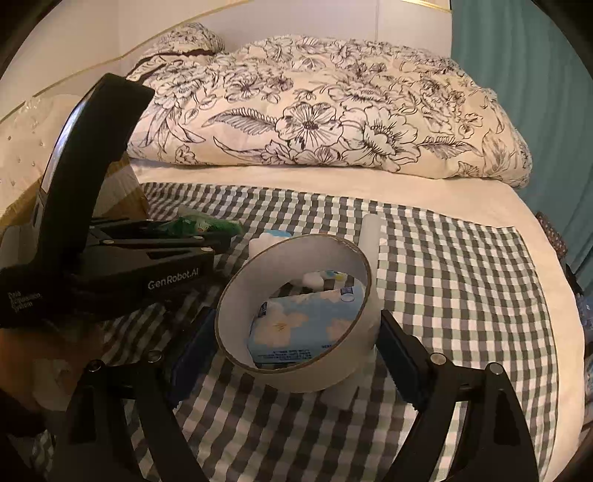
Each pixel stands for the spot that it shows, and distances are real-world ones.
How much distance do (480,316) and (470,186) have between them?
281 millimetres

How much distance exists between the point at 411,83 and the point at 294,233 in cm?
37.7

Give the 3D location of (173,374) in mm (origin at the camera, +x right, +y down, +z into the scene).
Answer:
(-41, 42, 61)

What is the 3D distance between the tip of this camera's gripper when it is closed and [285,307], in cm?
1.1

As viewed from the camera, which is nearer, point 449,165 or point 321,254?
point 321,254

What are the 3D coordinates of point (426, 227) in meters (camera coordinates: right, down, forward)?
(0.157, -0.027, 0.243)

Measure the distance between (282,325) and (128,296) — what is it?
8.4cm

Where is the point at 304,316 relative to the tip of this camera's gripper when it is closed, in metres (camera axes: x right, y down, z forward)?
(0.004, 0.002, 0.000)

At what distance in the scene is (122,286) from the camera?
6.9 cm

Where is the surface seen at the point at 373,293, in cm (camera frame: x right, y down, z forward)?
(3.2, 1.8, 9.0)

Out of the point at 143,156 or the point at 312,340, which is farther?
the point at 143,156

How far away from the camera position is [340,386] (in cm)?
13.9

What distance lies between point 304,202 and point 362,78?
1.058 feet

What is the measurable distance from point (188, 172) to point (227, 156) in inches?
3.85

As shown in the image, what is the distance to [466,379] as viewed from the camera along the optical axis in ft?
0.181

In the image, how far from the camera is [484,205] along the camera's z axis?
10.85 inches

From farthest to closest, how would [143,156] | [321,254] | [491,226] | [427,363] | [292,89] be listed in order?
[143,156], [292,89], [491,226], [321,254], [427,363]

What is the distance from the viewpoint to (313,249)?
0.133 metres

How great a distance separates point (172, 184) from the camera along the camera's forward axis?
1.126ft

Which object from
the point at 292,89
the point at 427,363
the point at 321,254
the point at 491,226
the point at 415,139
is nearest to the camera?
the point at 427,363

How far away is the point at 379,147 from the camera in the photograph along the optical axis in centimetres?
31.9

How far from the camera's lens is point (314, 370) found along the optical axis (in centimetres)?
8.1

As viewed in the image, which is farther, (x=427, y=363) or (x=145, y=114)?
(x=145, y=114)

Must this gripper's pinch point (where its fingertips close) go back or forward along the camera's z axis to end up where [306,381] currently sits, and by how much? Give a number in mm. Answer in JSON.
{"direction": "back", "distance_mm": 43}

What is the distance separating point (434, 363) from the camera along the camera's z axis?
2.50 inches

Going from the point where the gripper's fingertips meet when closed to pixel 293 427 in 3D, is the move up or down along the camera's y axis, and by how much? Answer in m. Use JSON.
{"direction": "down", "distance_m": 0.085}

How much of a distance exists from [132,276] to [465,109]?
541 millimetres
